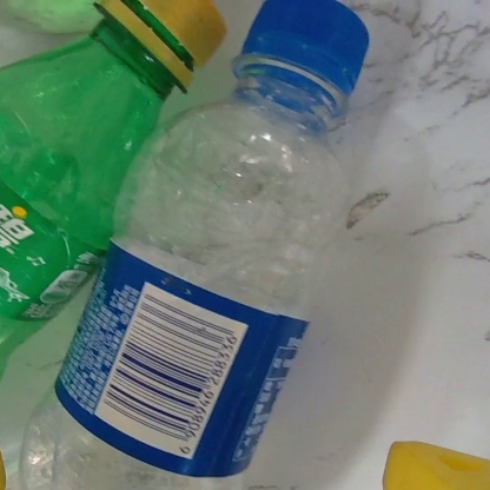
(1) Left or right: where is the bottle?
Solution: left
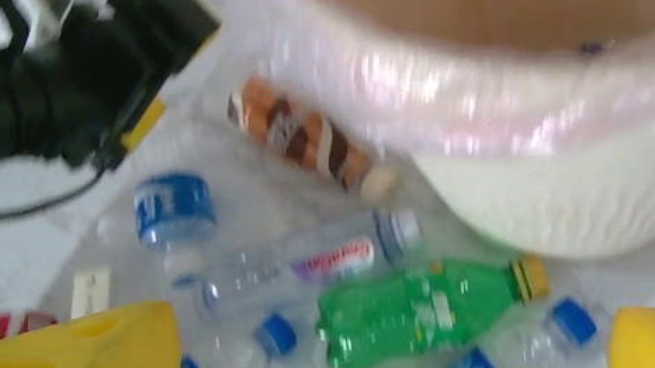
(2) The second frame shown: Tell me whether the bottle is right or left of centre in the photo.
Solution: right
